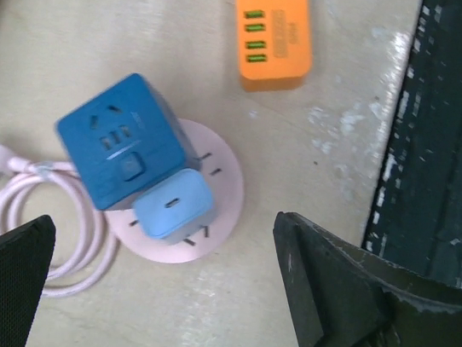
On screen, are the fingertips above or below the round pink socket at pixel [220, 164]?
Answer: Below.
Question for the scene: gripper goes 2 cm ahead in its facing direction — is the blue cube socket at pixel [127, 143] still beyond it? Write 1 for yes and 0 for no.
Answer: 1
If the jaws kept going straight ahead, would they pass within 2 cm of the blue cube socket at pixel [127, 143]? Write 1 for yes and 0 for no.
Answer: 0
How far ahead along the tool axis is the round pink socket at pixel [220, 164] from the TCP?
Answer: 84 mm.
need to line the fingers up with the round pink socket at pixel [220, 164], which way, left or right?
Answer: Right.
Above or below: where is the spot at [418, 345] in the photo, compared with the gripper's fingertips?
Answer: Below.
